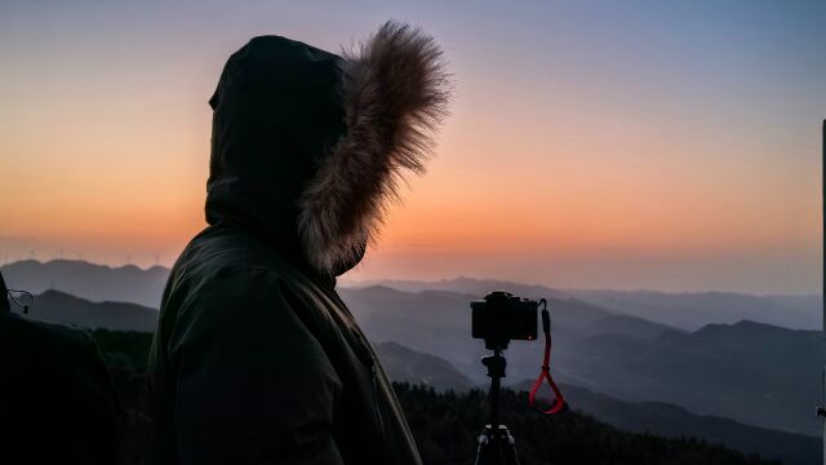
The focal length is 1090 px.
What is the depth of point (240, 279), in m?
1.179
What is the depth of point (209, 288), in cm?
117.2
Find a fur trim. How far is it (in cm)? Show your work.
Pixel: (374, 142)
Edges: (323, 271), (421, 31)
Size in pixels = √((421 - 323)² + (271 - 31)²) = 259 px
Physical size ≈ 32.6 cm
Distance = focal length · physical size / size in pixels = 1090 · 32.6 / 259 = 137.2 cm
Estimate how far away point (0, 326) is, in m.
1.160
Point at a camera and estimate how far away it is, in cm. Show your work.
Pixel: (503, 319)
Edges: (473, 320), (536, 318)
Size in pixels = √((536 - 473)² + (320 - 318)²) = 63 px
Physical size ≈ 12.2 cm
Distance = focal length · physical size / size in pixels = 1090 · 12.2 / 63 = 211.1 cm
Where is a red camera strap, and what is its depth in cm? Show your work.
Pixel: (546, 372)
Edges: (543, 299), (547, 413)
Size in pixels = √((547 - 543)² + (413 - 299)²) = 114 px
Physical size ≈ 21.8 cm
Distance = focal length · physical size / size in pixels = 1090 · 21.8 / 114 = 208.4 cm
